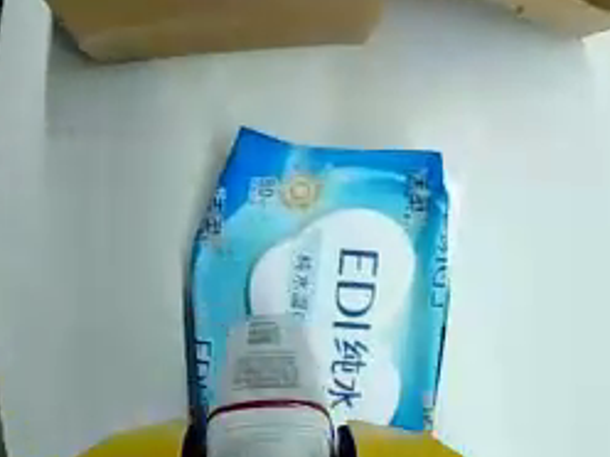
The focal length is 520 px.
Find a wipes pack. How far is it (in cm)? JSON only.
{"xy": [318, 234], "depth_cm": 23.0}
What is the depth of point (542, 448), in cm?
24.9
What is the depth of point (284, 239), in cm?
23.2
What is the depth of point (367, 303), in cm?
22.6
